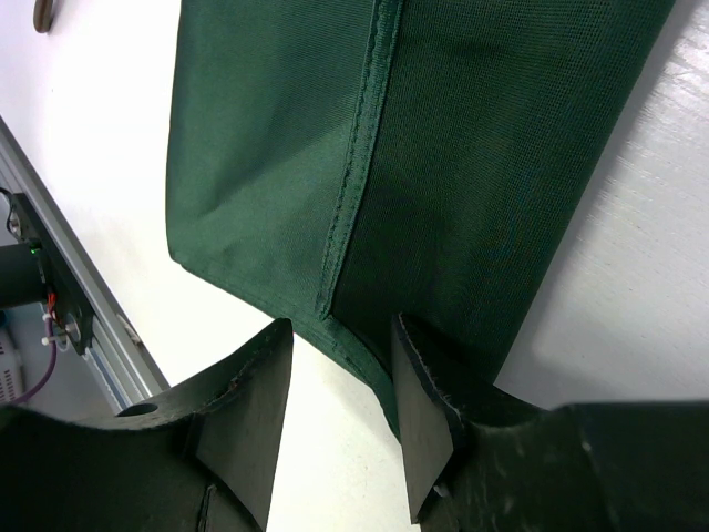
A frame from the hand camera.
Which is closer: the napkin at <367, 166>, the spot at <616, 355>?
The spot at <616, 355>.
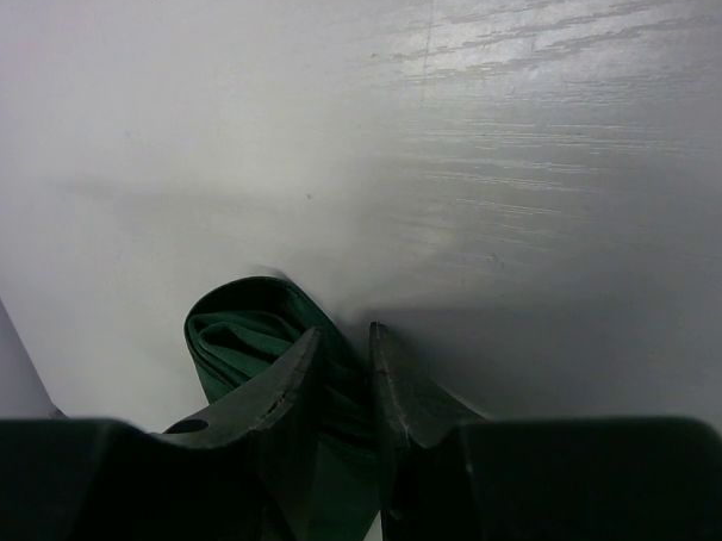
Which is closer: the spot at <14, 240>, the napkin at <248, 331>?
The napkin at <248, 331>.
